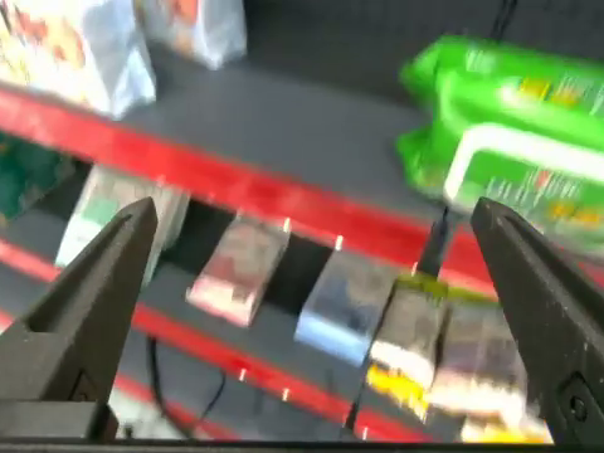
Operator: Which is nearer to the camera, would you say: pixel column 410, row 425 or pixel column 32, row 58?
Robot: Pretty sure it's pixel column 32, row 58.
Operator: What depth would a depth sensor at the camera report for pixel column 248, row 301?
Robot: 688 mm, roughly.
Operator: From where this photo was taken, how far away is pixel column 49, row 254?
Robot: 764 mm, roughly.
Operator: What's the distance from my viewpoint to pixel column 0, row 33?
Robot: Pixel column 0, row 33 sits about 365 mm away.
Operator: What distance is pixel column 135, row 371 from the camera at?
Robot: 1016 mm, roughly.
